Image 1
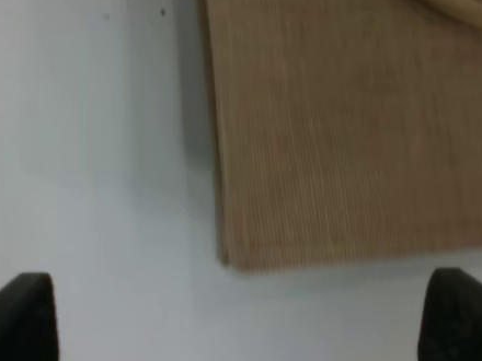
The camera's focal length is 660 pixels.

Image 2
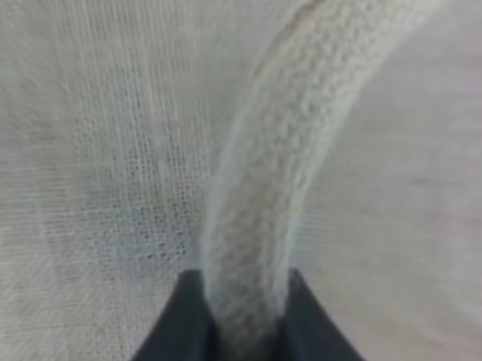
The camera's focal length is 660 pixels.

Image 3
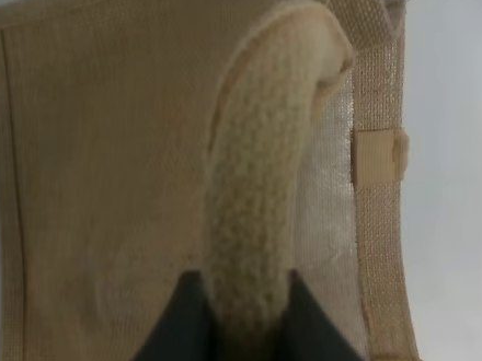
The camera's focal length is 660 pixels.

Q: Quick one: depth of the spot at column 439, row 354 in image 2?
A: 7.0in
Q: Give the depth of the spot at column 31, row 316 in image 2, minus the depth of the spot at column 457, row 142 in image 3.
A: -7.5in
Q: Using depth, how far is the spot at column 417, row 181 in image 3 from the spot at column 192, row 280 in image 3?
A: 10.2in
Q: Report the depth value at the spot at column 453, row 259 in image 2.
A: 6.8in
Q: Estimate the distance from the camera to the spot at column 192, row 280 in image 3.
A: 4.5in
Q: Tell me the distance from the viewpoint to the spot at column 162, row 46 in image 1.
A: 15.1in
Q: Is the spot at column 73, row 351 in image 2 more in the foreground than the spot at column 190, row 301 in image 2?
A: no
